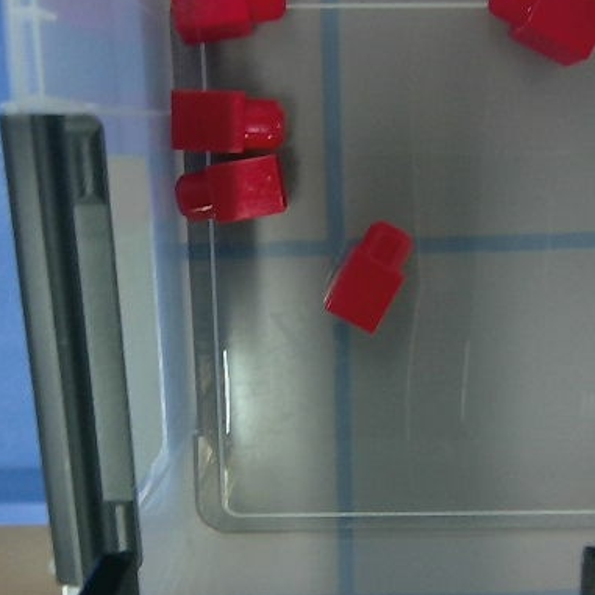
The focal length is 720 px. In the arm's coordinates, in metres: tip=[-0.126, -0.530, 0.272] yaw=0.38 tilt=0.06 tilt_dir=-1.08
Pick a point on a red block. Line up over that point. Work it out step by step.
Red block: at (224, 0)
Where the gripper would land: (320, 325)
Error right in the picture ≈ -0.046 m
Error up in the picture ≈ 0.172 m
Picture right, in the arm's axes = (cos(yaw), sin(yaw)) = (cos(0.38), sin(0.38)) = (0.929, 0.371)
Picture up, in the arm's axes = (-sin(yaw), cos(yaw)) = (-0.371, 0.929)
Move = error right * picture right + error up * picture up = -0.046 * (0.929, 0.371) + 0.172 * (-0.371, 0.929) = (-0.107, 0.143) m
Target = tip + move = (-0.126, -0.530) + (-0.107, 0.143) = (-0.233, -0.387) m
Length of the move = sqrt((-0.107)^2 + 0.143^2) = 0.179 m
Already lined up (within 0.02 m)? 0.179 >= 0.02, so no
